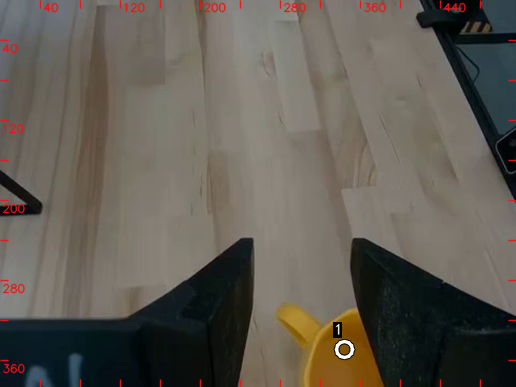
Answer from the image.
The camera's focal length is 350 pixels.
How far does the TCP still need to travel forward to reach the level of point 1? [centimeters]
14.3
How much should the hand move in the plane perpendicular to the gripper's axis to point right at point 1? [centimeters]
right by 4.9, down by 17.4
